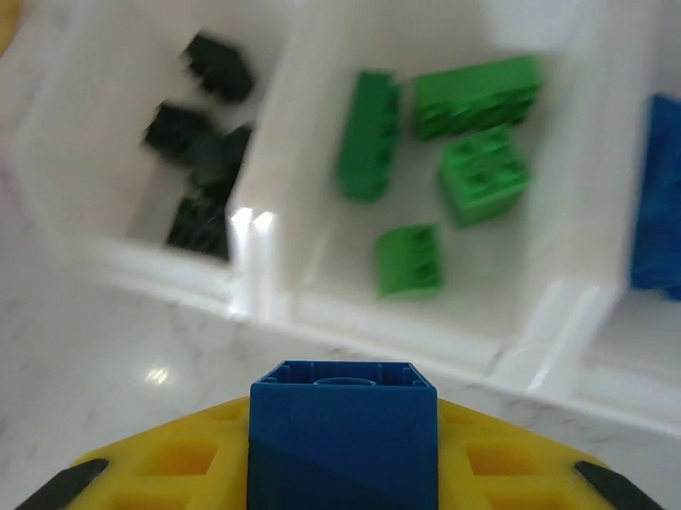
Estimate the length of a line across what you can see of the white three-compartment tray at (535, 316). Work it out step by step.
True size: about 25.5 cm
Edges: (37, 216), (632, 216)
Apparent size = 632 - 37 = 595 px
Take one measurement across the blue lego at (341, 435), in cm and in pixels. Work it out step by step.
True size: about 3.2 cm
Edges: (249, 435), (436, 435)
Apparent size = 436 - 249 = 187 px
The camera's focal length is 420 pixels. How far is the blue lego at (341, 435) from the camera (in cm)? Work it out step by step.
Depth = focal length * true size / apparent size = 420 * 3.2 / 187 = 7.2 cm
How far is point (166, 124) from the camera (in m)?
0.24
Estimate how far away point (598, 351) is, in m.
0.20
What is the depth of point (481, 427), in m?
0.07
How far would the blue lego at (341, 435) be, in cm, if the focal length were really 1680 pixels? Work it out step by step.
Depth = focal length * true size / apparent size = 1680 * 3.2 / 187 = 28.7 cm
